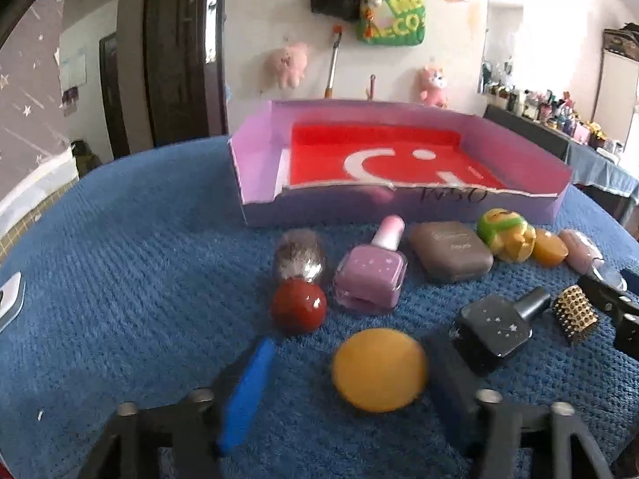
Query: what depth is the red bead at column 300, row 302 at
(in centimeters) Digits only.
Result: 13
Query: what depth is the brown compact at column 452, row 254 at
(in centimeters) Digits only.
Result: 17
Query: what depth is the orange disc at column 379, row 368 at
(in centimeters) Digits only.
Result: 11
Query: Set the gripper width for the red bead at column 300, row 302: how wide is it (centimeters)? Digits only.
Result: 3
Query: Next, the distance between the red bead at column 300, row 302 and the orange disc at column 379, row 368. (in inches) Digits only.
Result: 2
